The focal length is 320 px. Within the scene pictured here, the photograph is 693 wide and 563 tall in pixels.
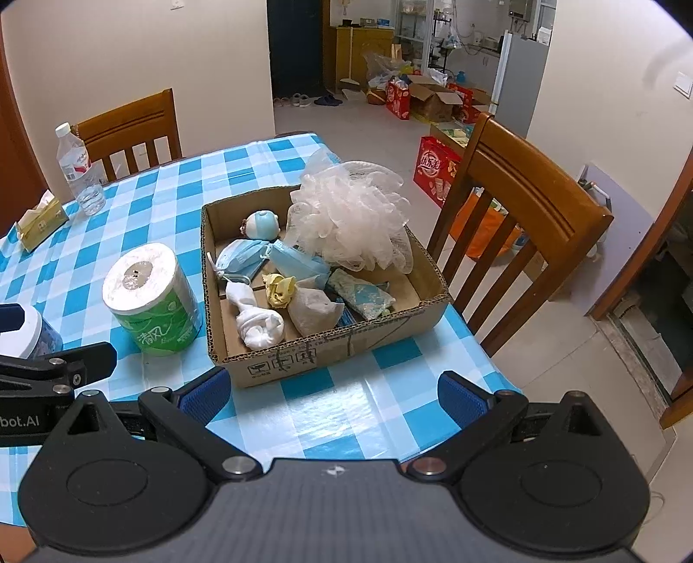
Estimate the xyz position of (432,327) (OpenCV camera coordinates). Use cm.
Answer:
(11.3, 3.5, 36.7)

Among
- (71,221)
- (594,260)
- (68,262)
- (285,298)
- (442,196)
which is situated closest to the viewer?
(285,298)

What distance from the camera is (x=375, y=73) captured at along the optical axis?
9.960 ft

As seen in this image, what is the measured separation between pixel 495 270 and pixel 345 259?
4.511ft

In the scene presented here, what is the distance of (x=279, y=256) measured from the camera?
0.373m

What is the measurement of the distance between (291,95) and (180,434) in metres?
3.816

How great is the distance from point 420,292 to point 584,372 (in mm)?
1282

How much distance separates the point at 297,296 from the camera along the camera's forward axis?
1.097 ft

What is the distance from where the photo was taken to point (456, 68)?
3.378 metres

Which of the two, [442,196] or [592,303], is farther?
[442,196]

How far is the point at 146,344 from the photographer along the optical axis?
0.323 meters

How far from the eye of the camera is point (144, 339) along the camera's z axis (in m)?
0.315

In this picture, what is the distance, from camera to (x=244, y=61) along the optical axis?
158.9cm

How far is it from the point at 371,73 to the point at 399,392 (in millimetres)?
3818

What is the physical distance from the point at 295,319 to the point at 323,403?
94 mm

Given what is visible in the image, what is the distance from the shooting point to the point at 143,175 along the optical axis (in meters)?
0.630

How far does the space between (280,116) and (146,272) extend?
295.2 centimetres

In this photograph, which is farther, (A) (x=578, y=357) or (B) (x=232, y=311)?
(A) (x=578, y=357)

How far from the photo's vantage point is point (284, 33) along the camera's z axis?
2745 mm

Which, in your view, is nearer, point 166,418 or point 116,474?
point 116,474

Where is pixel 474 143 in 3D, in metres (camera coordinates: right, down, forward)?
(0.309, -0.346, 0.621)

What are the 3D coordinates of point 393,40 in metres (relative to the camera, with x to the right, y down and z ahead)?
(0.698, -3.131, 2.981)

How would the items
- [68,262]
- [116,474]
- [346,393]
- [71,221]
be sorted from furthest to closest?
[71,221]
[68,262]
[346,393]
[116,474]
